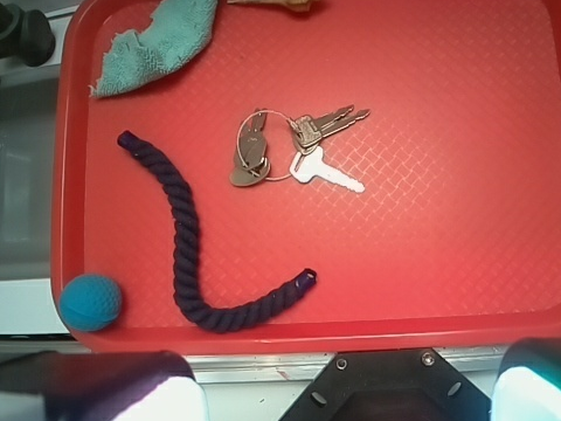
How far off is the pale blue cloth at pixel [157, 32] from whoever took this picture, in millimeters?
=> roughly 271 millimeters
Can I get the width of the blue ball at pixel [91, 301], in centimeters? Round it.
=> roughly 4 centimeters
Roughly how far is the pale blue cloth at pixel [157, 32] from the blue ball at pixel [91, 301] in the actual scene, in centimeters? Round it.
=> roughly 20 centimeters
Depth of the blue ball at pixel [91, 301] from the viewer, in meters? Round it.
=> roughly 0.25 meters
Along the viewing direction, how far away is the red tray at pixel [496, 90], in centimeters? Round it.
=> roughly 28 centimeters
